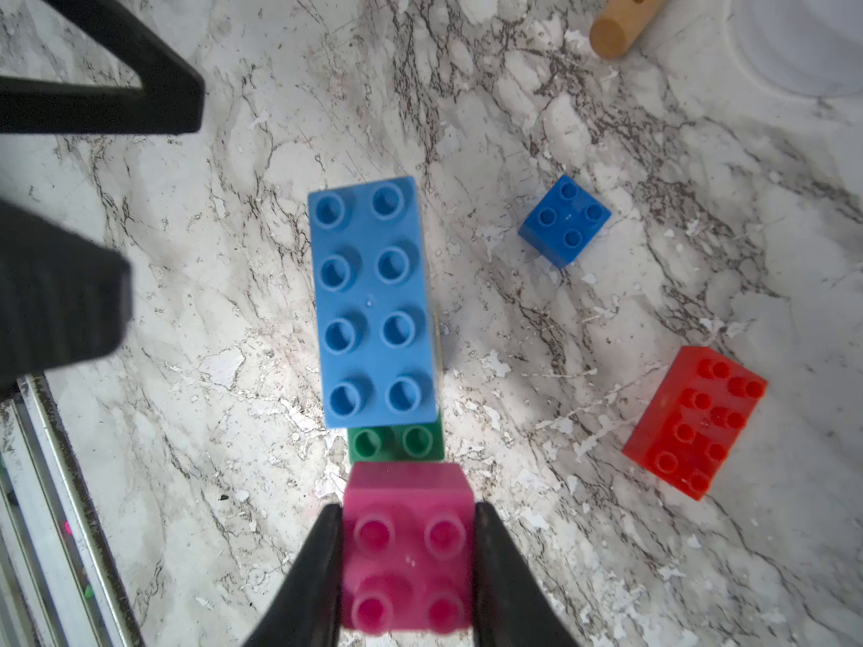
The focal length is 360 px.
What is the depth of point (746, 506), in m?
0.189
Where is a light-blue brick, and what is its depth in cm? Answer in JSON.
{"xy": [375, 302], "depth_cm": 9.8}
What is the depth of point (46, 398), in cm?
25.0
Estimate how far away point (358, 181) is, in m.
0.223
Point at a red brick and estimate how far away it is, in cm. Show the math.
Pixel: (693, 422)
Edges: (660, 478), (729, 359)
Apparent span = √((729 - 660)² + (478 - 359)²) = 138 px
True span ≈ 6.2 cm
Depth = focal length · true span / apparent span = 360 · 6.2 / 138 = 16.2 cm
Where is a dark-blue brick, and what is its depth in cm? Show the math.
Pixel: (564, 221)
Edges: (539, 202), (588, 243)
Apparent span = √((588 - 539)² + (243 - 202)²) = 64 px
True span ≈ 3.2 cm
Depth = focal length · true span / apparent span = 360 · 3.2 / 64 = 18.0 cm
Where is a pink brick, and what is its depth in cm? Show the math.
Pixel: (407, 551)
Edges: (343, 547), (473, 550)
Apparent span = √((473 - 343)² + (550 - 547)²) = 130 px
True span ≈ 2.9 cm
Depth = focal length · true span / apparent span = 360 · 2.9 / 130 = 8.0 cm
